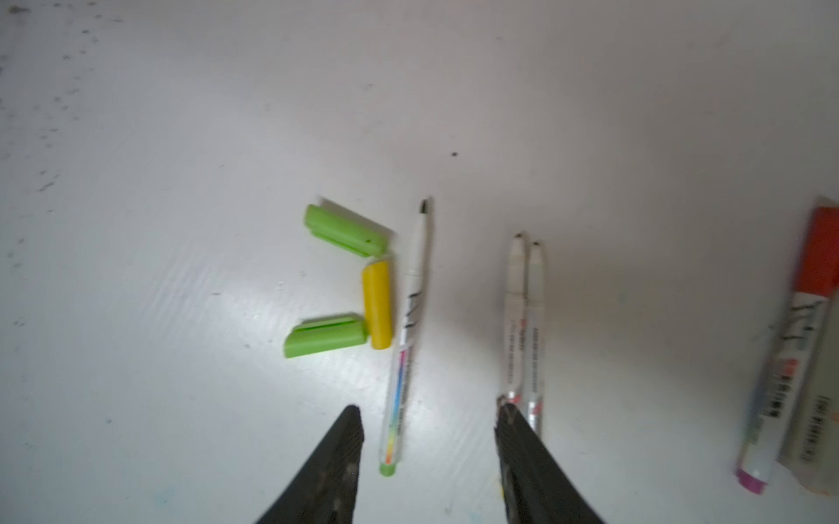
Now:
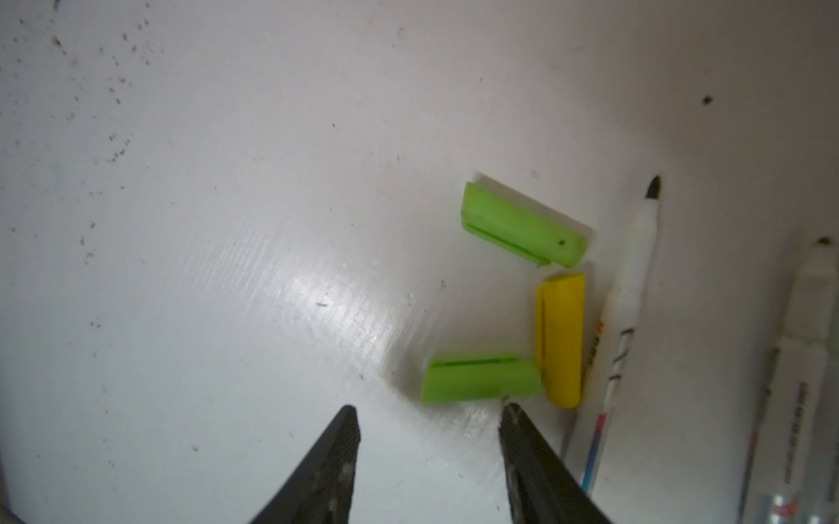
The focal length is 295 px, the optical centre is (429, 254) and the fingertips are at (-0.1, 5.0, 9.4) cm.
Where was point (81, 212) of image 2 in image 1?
[12, 231]
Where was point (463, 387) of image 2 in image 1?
[317, 343]
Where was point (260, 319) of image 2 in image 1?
[166, 309]
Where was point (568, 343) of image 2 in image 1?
[380, 307]
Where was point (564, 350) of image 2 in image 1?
[377, 312]
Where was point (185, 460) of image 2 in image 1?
[99, 432]
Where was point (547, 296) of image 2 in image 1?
[365, 277]
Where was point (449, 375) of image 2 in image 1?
[306, 336]
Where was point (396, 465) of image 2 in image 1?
[276, 411]
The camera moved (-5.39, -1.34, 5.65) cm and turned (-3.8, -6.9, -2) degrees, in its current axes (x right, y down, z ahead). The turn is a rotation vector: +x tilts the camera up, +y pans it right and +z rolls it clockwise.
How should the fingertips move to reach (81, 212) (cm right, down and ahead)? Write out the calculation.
Match in image 1: (12, 231)
Lens distortion: small
Corrected for the turn = (12, 231) rotated by (3.8, 6.9, 2) degrees = (102, 204)
Shift in x = 102 − 81 = 21 px
Pixels from centre = 102 − 429 = -327 px
Depth = (focal length × move right − pixels from centre × move ahead) ÷ shift = (295 × (-5.39) − (-327) × 5.65) ÷ 21 = (-1590.05 − (-1847.55)) ÷ 21 = 257.5 ÷ 21 = 12.3 cm
Right of the camera ≈ -14.6 cm
Down from the camera ≈ -1.6 cm
From the fingertips = (right, down, depth) − fingertips = (-14.6, -1.6, 12.3) − (-0.1, 5.0, 9.4) = (-14.5, -6.6, 2.9) cm
Between the fingers? no
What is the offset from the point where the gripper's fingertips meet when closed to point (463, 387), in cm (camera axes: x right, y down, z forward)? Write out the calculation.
Match in image 1: (317, 343)
Lens distortion: small
Corrected for the turn = (317, 343) rotated by (3.8, 6.9, 2) degrees = (355, 316)
Shift in x = 355 − 463 = -108 px
Pixels from centre = 355 − 429 = -74 px
Depth = (focal length × move right − pixels from centre × move ahead) ÷ shift = (295 × (-5.39) − (-74) × 5.65) ÷ (-108) = (-1590.05 − (-418.1)) ÷ (-108) = -1171.95 ÷ (-108) = 10.9 cm
Right of the camera ≈ 1.2 cm
Down from the camera ≈ 4.6 cm
From the fingertips = (right, down, depth) − fingertips = (1.2, 4.6, 10.9) − (-0.1, 5.0, 9.4) = (1.3, -0.4, 1.5) cm
Between the fingers? maybe
